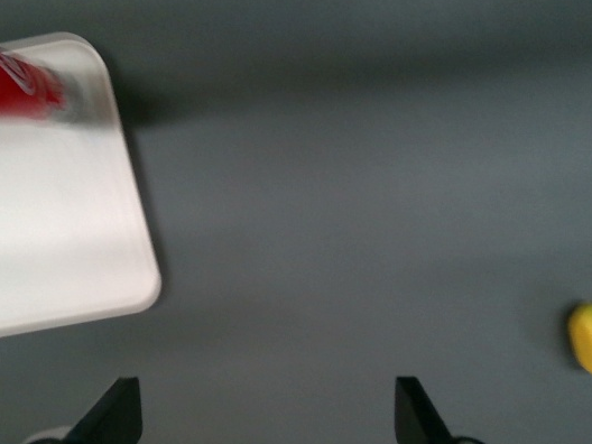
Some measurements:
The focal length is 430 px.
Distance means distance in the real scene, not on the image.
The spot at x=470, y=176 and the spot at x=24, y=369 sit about 52 centimeters from each other.
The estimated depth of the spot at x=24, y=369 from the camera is 46 centimeters.
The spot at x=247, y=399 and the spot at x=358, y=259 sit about 20 centimeters from each other.
